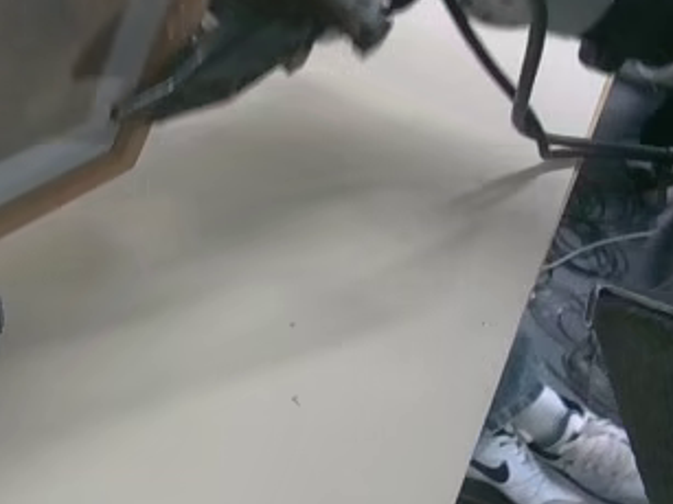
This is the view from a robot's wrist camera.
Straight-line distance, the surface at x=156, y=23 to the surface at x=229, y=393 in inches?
The segment joining the surface at x=156, y=23 and the surface at x=229, y=393 has a length of 4.9 in.
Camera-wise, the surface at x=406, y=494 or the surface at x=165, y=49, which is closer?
Out of the surface at x=406, y=494 and the surface at x=165, y=49, closest to the camera is the surface at x=165, y=49.
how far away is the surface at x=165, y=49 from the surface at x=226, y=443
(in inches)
The estimated distance from the surface at x=165, y=49 to the surface at x=226, y=443 is 5.0 in.
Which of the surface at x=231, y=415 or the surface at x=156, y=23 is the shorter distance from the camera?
Of the surface at x=231, y=415 and the surface at x=156, y=23, the one in front from the camera's view is the surface at x=156, y=23.
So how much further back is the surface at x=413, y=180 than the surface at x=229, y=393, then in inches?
From the viewpoint, the surface at x=413, y=180 is farther than the surface at x=229, y=393 by approximately 4.3 in.
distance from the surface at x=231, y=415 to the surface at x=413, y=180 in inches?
The vector from the surface at x=231, y=415 to the surface at x=413, y=180 has a length of 6.3 in.
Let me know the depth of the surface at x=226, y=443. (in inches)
From the viewpoint of this photo, the surface at x=226, y=443 is 11.1 in away.
